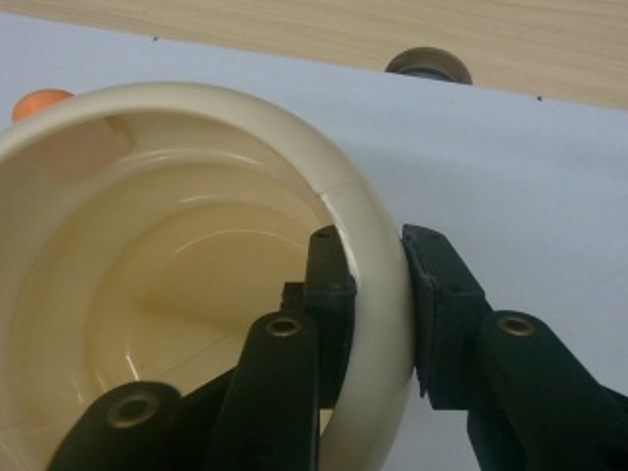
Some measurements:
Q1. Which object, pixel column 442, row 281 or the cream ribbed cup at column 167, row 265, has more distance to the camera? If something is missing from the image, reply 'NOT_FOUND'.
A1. The cream ribbed cup at column 167, row 265.

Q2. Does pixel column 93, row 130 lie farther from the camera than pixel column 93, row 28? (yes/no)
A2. No.

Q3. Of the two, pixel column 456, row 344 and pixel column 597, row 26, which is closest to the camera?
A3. Pixel column 456, row 344.

